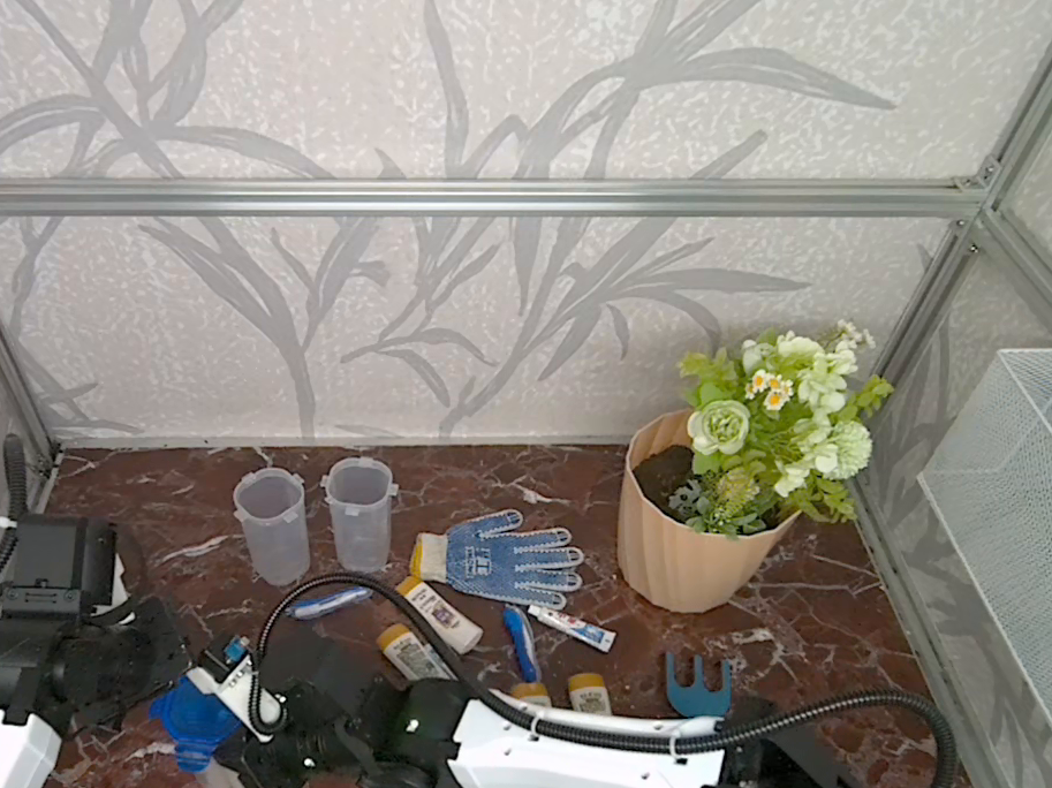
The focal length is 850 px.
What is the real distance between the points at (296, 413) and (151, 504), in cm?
24.2
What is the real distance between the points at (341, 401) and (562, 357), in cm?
31.9
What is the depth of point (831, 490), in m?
0.903
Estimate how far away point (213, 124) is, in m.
0.921
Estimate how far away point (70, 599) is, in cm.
54.3
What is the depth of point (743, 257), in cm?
105.5
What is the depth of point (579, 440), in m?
1.261
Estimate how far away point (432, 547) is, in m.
1.102
